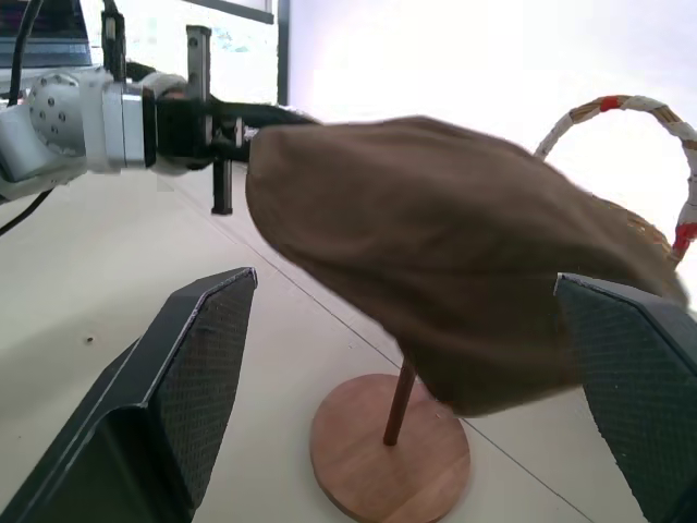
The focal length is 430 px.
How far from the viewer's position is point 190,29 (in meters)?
0.263

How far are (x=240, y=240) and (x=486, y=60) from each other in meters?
0.536

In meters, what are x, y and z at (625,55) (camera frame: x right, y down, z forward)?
(0.405, -0.296, 0.608)

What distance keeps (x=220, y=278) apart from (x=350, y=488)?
0.989ft

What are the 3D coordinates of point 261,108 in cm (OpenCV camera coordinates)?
(-5.4, -10.2, 28.6)

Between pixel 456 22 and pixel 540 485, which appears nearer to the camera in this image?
pixel 540 485

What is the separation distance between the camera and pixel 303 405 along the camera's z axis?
401 millimetres

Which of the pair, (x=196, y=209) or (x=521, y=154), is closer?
(x=521, y=154)

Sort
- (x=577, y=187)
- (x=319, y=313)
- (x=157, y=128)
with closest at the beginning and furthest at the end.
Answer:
(x=577, y=187), (x=157, y=128), (x=319, y=313)

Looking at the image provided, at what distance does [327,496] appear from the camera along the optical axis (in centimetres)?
33.7

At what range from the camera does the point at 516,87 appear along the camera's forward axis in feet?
2.427

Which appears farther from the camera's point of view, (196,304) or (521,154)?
(521,154)

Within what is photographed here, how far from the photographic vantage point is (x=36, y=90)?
28.1cm

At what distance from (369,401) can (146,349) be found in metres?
0.363

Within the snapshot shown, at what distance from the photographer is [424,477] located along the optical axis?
1.145 feet

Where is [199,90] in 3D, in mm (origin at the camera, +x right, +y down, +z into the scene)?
(-94, -111, 279)

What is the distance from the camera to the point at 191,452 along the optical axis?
69 millimetres

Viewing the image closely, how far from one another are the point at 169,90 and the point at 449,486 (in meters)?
0.367

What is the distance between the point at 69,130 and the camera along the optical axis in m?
0.287

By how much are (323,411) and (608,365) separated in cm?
33.7

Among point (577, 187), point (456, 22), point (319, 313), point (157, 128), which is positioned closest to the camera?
point (577, 187)

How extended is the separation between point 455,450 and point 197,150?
1.056 feet

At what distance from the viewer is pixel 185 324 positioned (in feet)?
0.230
